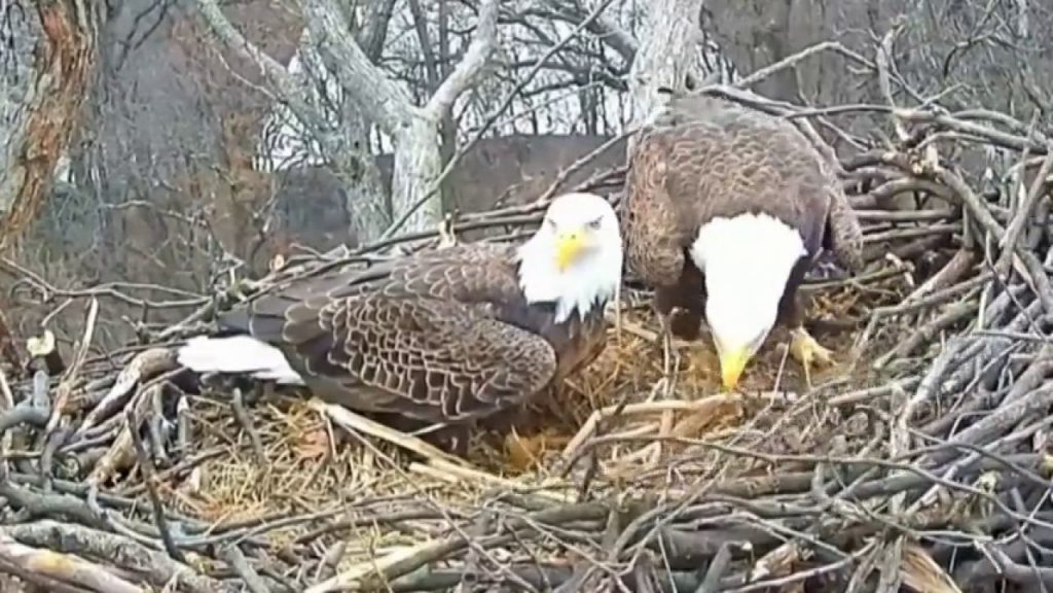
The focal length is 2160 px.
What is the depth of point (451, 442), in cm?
358.7
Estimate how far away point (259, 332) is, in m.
3.607
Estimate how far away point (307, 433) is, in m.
3.580
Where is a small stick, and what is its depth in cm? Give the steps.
Position in the image: (151, 485)
Edge pixels: (129, 407), (175, 559)
Size in pixels = sqrt((175 - 129)^2 + (559 - 407)^2) = 159 px
Real size: about 21.0 cm
Depth = focal length * real size / size in pixels = 2160 * 21.0 / 159 = 285.3 cm
